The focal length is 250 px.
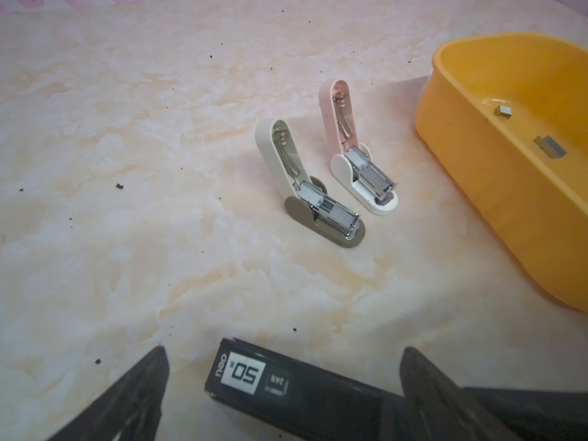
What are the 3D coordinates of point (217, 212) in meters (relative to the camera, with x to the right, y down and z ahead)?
(-0.066, -0.006, 0.207)

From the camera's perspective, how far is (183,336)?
0.158 meters

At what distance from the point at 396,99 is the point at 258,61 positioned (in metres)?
0.184

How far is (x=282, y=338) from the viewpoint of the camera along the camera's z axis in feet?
0.533

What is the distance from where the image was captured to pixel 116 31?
35.1 centimetres

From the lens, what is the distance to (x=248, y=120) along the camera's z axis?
26.9cm

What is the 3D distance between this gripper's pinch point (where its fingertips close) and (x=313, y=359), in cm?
7.4

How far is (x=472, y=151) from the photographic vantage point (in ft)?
0.684

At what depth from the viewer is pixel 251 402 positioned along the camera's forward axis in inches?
4.47

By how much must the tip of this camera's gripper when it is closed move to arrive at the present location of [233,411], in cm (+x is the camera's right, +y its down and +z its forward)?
(-2.9, 5.3, 4.7)

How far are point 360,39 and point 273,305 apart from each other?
0.387 metres

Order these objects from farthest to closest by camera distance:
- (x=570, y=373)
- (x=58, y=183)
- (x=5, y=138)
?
(x=5, y=138) > (x=58, y=183) > (x=570, y=373)

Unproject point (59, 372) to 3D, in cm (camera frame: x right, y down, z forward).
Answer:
(-14.4, 8.7, 14.3)

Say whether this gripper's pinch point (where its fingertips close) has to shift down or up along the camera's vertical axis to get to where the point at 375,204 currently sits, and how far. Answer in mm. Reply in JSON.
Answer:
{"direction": "up", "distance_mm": 64}

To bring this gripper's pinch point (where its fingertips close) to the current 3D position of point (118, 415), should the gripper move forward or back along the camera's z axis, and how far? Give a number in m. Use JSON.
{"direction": "back", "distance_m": 0.028}

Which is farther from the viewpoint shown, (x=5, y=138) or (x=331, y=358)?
(x=5, y=138)

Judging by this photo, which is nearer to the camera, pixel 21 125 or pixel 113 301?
pixel 113 301

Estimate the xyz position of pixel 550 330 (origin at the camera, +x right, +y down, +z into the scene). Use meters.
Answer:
(0.176, 0.071, 0.179)

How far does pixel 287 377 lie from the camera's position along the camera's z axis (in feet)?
0.377

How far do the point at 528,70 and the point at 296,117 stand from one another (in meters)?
0.251

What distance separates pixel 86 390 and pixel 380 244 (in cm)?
21.6

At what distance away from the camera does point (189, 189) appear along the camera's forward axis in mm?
217

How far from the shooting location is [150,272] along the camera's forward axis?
0.178m

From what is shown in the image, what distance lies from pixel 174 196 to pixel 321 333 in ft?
0.527

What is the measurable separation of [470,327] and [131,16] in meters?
0.567

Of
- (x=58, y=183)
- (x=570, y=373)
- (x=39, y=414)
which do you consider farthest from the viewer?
(x=58, y=183)

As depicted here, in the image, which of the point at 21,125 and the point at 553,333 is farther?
the point at 21,125
